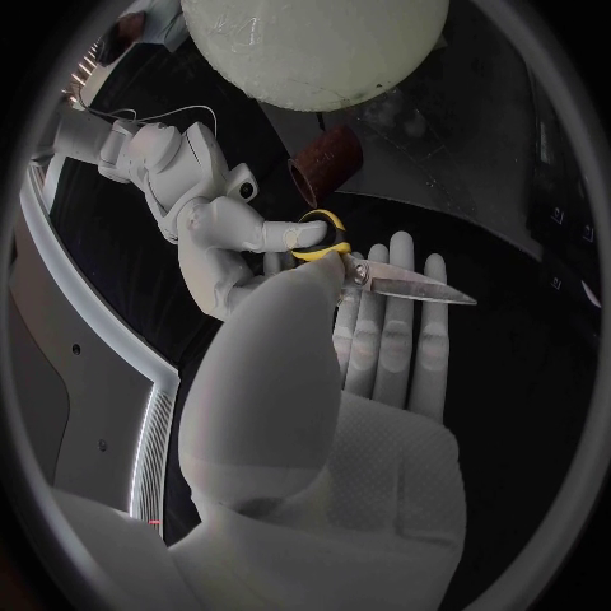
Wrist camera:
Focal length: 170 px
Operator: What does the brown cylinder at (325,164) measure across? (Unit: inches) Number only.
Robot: 2.9
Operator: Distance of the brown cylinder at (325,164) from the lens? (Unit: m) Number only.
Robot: 0.231
